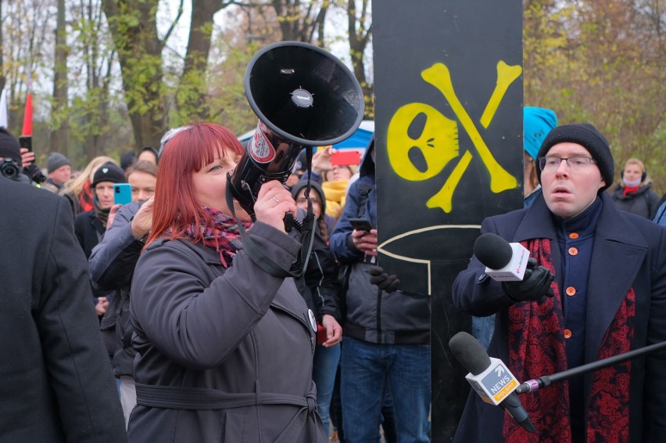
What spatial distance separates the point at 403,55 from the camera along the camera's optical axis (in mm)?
3158

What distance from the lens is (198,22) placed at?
11898 mm

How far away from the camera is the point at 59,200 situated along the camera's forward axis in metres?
1.69

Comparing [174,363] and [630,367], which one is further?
[630,367]

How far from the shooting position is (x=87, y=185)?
5.91m

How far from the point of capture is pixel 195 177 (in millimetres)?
2207

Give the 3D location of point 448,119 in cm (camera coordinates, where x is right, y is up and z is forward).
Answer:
(50, 44, 316)

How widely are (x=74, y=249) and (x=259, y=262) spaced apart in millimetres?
453

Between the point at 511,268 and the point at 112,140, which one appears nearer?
the point at 511,268

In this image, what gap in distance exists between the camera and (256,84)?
6.52ft

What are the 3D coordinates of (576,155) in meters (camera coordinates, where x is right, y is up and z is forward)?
(0.88, 0.24, 2.63)

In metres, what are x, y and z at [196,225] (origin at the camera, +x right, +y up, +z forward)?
(-0.40, -0.01, 2.12)

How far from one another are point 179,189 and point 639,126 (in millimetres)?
14599

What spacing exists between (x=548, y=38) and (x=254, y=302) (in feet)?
40.7

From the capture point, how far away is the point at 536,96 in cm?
1384

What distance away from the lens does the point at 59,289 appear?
165cm

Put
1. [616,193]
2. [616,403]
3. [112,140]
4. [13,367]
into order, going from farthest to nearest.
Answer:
[112,140], [616,193], [616,403], [13,367]

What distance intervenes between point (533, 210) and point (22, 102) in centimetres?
2273

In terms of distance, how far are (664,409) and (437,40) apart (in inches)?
67.2

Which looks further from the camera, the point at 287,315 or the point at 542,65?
the point at 542,65

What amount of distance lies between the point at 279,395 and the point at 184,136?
0.84m

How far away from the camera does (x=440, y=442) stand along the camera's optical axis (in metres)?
3.20

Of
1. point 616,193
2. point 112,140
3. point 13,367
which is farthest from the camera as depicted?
point 112,140
